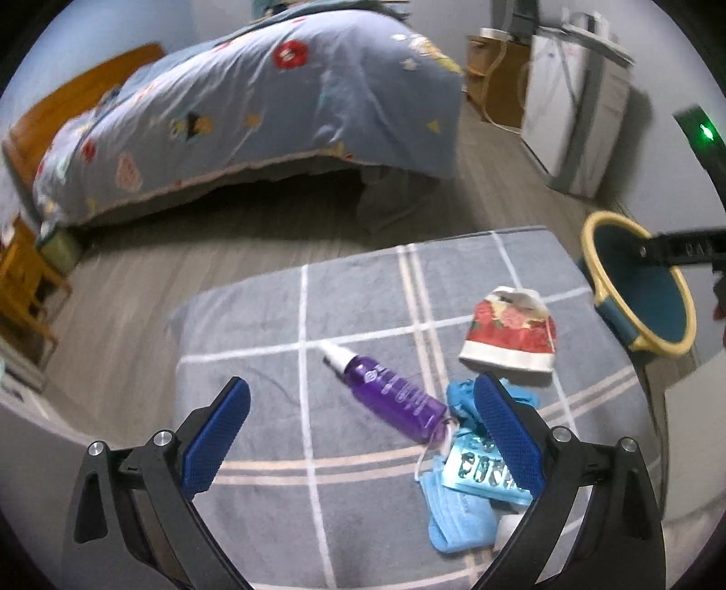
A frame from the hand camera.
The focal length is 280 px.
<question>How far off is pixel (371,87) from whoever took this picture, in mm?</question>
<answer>419 mm.</answer>
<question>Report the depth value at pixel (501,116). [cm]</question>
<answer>110.3 cm.</answer>
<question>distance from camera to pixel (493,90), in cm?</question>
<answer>99.3 cm.</answer>
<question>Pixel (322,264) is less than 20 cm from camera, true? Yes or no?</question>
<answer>No.</answer>
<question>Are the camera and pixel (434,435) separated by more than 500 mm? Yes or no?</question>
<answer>No.</answer>
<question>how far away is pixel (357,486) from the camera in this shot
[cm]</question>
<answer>19.5 cm.</answer>
